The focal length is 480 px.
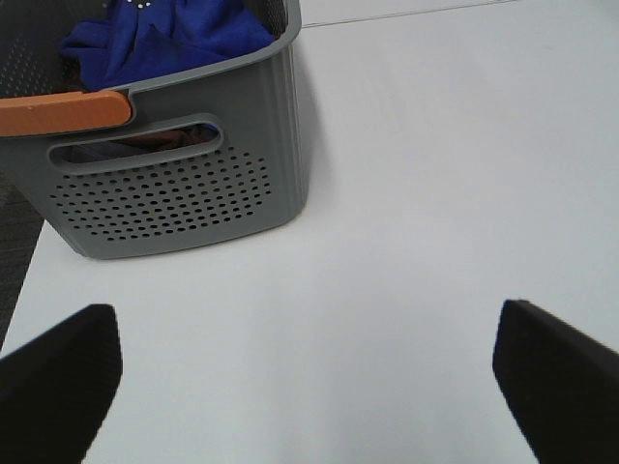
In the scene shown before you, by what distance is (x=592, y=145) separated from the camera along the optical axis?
0.500m

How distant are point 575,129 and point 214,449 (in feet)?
1.549

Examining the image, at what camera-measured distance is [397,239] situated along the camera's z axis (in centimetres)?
44.8

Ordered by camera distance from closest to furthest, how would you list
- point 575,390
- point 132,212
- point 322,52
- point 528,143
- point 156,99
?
point 575,390
point 156,99
point 132,212
point 528,143
point 322,52

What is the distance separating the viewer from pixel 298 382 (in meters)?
0.371

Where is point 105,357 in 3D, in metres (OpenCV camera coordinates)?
(-0.047, 0.034, 0.111)

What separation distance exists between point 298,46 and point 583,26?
38.1cm

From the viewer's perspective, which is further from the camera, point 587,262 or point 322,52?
point 322,52

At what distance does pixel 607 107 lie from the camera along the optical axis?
535mm

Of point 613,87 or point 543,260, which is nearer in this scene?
point 543,260

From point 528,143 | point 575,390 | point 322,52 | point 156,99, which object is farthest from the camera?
point 322,52

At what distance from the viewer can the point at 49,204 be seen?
38.8 cm

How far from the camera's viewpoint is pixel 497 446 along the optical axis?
0.329 meters

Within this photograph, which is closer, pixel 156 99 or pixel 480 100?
pixel 156 99

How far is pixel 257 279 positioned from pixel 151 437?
0.486 ft

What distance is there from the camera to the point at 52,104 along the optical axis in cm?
30.1

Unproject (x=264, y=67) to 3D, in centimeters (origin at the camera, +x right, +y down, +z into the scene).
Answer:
(-2.9, -9.7, 32.2)

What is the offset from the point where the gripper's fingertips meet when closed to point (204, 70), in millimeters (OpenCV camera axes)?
(-67, -123, 188)

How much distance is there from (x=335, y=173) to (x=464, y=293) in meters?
0.183

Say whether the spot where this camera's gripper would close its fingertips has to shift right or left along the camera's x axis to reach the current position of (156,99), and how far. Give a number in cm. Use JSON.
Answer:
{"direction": "left", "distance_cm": 9.9}

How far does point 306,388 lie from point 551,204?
287mm

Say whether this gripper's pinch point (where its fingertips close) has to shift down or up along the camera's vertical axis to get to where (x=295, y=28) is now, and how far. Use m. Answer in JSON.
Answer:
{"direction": "up", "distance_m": 0.159}

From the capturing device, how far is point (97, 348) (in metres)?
0.107

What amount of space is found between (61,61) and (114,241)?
0.253m

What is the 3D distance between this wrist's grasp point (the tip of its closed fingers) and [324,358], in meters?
0.274

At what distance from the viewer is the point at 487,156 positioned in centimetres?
50.5

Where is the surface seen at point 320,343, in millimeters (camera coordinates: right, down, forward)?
(10, 108, 389)
